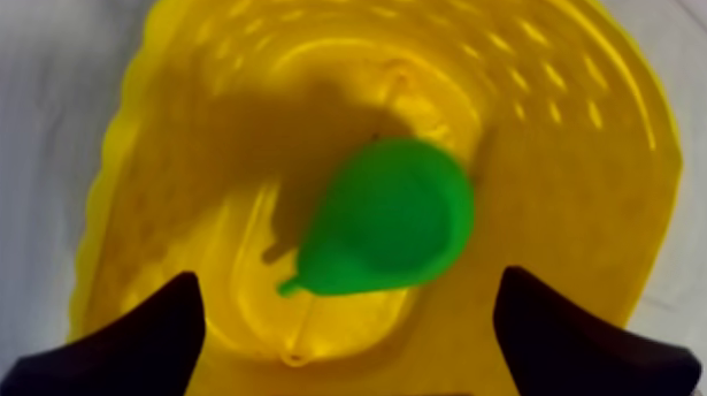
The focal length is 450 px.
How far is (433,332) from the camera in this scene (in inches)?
9.50

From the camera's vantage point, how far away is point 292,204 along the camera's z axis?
226 millimetres

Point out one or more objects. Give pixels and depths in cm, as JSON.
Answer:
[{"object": "pear", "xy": [391, 215], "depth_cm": 20.2}]

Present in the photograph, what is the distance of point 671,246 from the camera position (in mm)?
294

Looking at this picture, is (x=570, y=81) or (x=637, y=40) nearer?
(x=570, y=81)

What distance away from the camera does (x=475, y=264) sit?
0.766 feet

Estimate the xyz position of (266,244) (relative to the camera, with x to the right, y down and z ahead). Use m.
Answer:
(-0.045, 0.024, 0.228)

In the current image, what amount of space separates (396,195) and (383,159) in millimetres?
19

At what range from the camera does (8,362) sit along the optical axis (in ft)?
0.69

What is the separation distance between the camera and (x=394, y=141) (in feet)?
0.71

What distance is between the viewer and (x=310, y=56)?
0.664ft

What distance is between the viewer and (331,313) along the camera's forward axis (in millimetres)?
243

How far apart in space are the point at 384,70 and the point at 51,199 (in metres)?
0.19

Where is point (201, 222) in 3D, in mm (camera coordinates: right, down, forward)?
(-73, 12, 205)

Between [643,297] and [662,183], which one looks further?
[643,297]

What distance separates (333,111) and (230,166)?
0.188ft

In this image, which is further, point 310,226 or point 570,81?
point 310,226

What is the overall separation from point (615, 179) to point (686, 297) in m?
0.26
